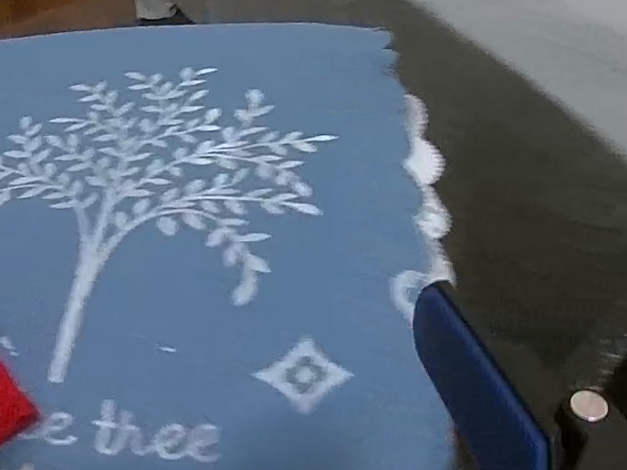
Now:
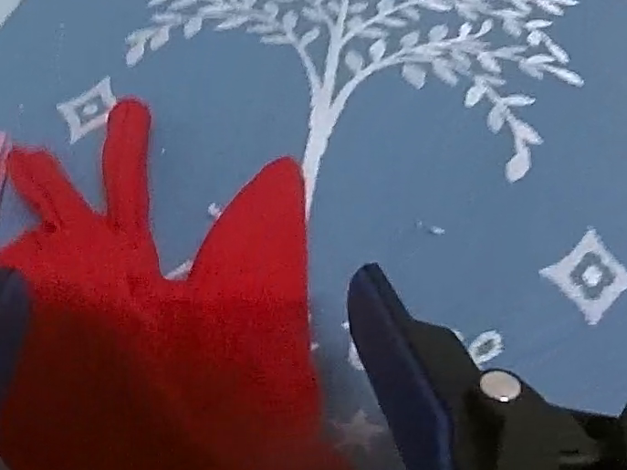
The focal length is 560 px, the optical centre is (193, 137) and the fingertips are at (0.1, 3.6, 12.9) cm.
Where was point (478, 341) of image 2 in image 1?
[197, 431]
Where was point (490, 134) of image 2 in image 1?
[225, 268]
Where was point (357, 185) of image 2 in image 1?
[112, 322]
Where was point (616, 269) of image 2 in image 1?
[329, 368]
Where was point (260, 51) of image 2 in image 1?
[50, 215]
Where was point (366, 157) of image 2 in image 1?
[122, 298]
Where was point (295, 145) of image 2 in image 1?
[62, 296]
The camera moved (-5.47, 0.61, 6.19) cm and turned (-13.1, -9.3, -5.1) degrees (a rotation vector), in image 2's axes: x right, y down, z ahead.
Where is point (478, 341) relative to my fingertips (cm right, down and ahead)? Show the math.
Match in image 1: (197, 431)
Lens distortion: too large to triangulate
Depth by eye ≈ 13.3 cm
Right of the camera ≈ 7.9 cm
Down from the camera ≈ 5.7 cm
From the fingertips = (right, down, depth) - fingertips = (7.9, 5.7, 13.3) - (0.1, 3.6, 12.9) = (7.8, 2.1, 0.4) cm
Between the fingers? no
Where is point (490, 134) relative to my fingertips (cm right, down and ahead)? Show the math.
Match in image 1: (225, 268)
Lens distortion: too large to triangulate
Depth by eye ≈ 17.7 cm
Right of the camera ≈ 10.5 cm
Down from the camera ≈ -0.1 cm
From the fingertips = (right, down, depth) - fingertips = (10.5, -0.1, 17.7) - (0.1, 3.6, 12.9) = (10.4, -3.7, 4.8) cm
Between the fingers? no
